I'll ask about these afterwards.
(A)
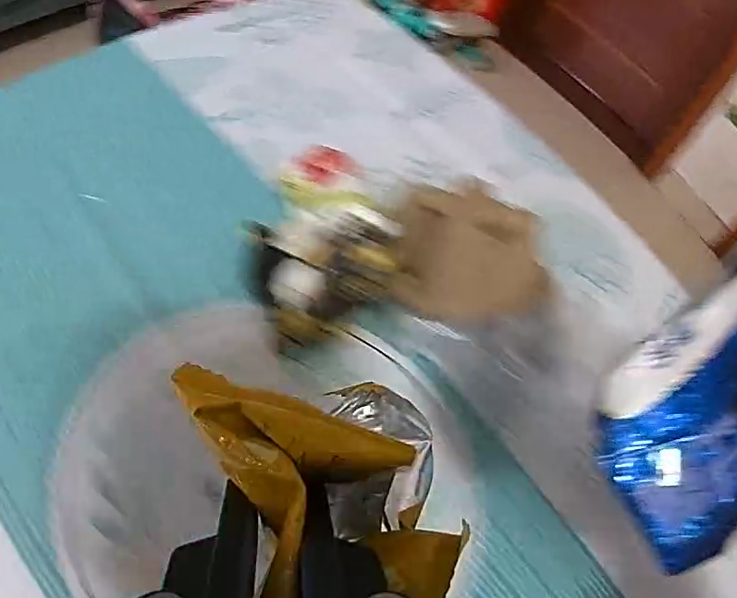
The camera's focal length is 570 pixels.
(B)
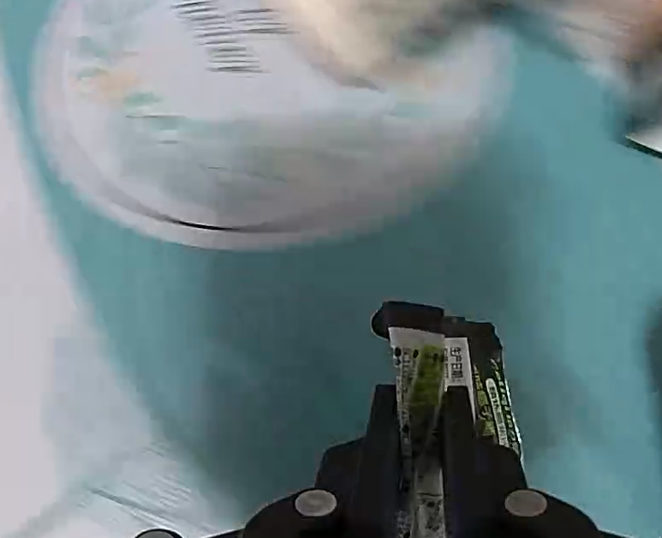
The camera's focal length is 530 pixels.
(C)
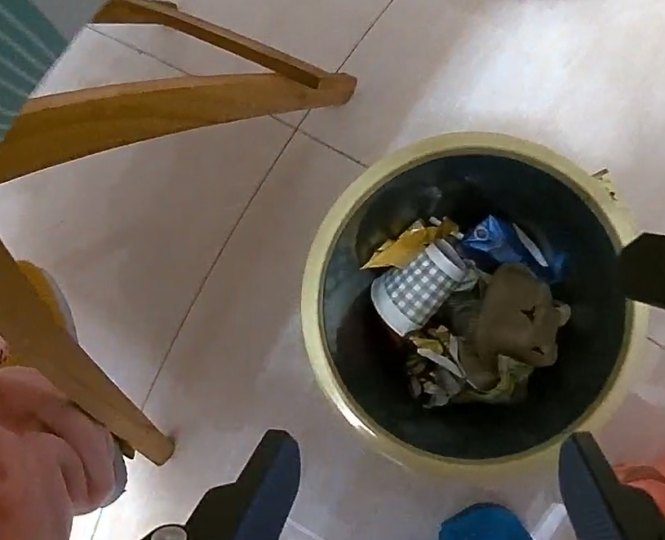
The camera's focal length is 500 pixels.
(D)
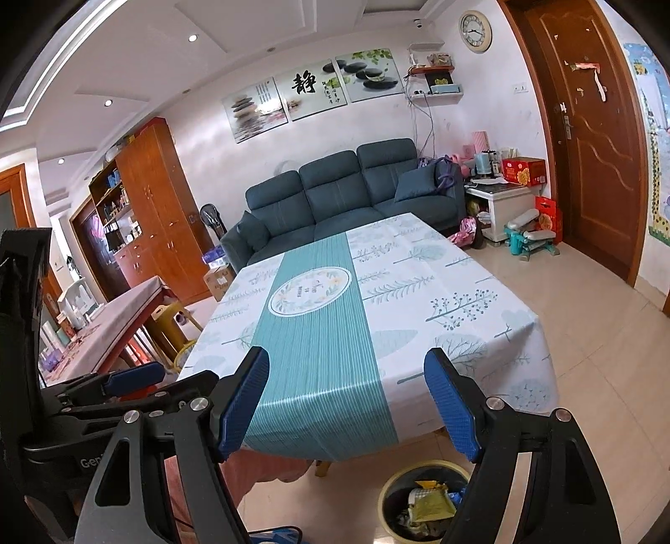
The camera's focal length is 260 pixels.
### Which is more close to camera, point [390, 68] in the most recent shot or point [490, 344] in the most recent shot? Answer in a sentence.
Pretty sure it's point [490, 344] in the most recent shot.

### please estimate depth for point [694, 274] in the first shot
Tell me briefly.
Maybe 1.639 m.

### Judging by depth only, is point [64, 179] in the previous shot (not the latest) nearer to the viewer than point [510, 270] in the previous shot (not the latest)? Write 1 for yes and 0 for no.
0

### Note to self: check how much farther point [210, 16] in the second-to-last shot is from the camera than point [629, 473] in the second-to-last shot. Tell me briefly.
Around 0.187 m deeper.

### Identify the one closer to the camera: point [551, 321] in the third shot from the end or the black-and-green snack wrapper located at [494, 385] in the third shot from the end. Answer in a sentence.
The closer one is the black-and-green snack wrapper located at [494, 385] in the third shot from the end.

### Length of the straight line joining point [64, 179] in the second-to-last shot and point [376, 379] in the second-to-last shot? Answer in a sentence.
I get 0.540 m.

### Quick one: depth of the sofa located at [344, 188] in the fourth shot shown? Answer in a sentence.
The sofa located at [344, 188] in the fourth shot shown sits about 2.429 m away.

